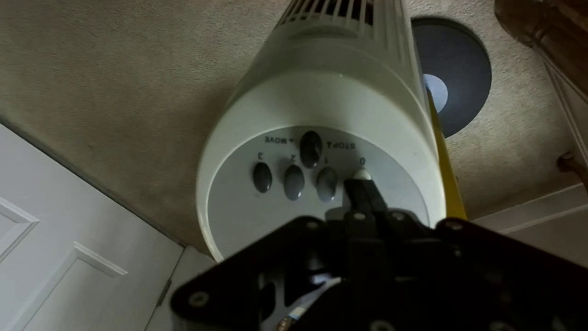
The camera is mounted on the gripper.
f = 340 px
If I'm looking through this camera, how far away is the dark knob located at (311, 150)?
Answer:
Around 162 mm.
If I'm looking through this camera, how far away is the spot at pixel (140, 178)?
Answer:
Around 1298 mm.
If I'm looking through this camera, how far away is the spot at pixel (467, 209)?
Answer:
Around 1122 mm.
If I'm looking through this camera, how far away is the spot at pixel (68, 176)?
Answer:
Around 1282 mm.
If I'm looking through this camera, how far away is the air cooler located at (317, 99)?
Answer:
Around 158 mm.
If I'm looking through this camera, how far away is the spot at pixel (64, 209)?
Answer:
Around 1221 mm.
